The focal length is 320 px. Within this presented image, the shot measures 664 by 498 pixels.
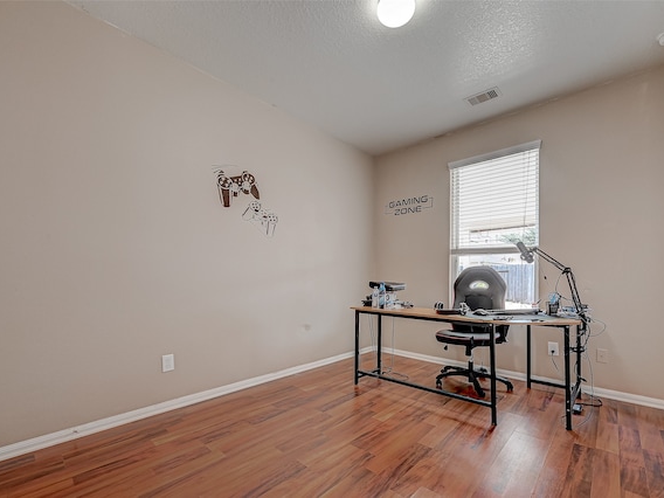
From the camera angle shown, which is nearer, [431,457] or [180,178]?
[431,457]

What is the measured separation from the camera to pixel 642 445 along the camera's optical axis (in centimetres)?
203

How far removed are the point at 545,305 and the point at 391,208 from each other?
6.90 feet

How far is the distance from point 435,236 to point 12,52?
393cm

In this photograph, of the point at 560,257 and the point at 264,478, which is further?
the point at 560,257

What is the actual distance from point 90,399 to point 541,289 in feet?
12.6

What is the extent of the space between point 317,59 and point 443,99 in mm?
1357

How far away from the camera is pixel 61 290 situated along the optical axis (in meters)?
2.02

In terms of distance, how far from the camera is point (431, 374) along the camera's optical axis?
3.42 metres

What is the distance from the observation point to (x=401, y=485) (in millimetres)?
1635

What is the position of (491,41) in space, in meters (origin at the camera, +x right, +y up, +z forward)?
(1.16, 1.52, 2.39)

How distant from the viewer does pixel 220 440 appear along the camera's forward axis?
6.75ft

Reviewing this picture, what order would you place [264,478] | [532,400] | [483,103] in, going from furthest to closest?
[483,103] → [532,400] → [264,478]

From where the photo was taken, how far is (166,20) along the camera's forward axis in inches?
86.8

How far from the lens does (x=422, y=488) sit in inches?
63.5

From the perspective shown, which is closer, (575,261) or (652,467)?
(652,467)

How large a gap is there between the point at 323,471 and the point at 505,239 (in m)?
2.85

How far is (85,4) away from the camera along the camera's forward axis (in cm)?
208

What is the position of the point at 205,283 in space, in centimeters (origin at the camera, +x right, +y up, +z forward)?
(-110, -30, 276)

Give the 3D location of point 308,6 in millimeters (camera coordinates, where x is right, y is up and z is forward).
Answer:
(-158, 1559, 2067)

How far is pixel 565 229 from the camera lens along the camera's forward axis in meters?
3.07

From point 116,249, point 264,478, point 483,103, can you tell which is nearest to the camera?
point 264,478

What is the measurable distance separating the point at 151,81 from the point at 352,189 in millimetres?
2558
